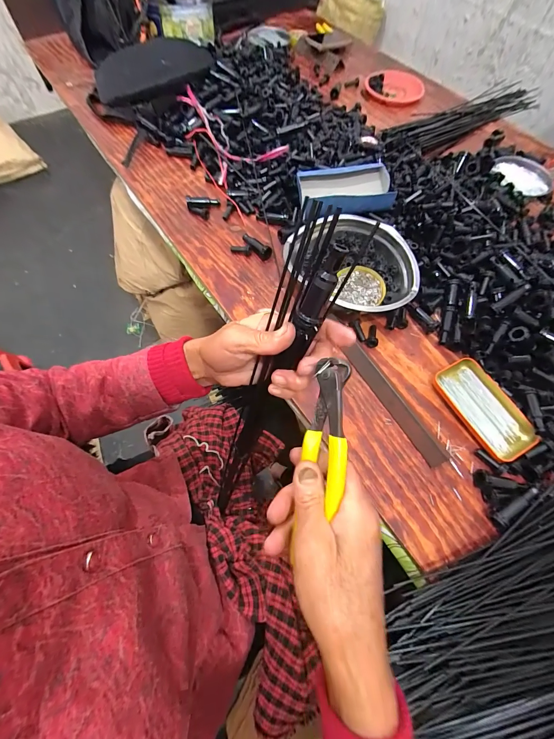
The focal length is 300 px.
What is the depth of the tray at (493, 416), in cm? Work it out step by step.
Opposite edges: (450, 365), (523, 454)
True span ≈ 16.7 cm
Span in pixels = √((523 − 450)² + (454 − 365)²) = 115 px
Distance from the camera = focal length × true span / span in pixels = 300 × 16.7 / 115 = 43.6 cm
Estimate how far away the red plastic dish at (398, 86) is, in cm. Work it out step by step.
Opposite edges: (363, 88), (424, 88)
True span ≈ 17.3 cm
Span in pixels = 424 − 363 = 61 px
Distance from the camera = focal length × true span / span in pixels = 300 × 17.3 / 61 = 85.1 cm
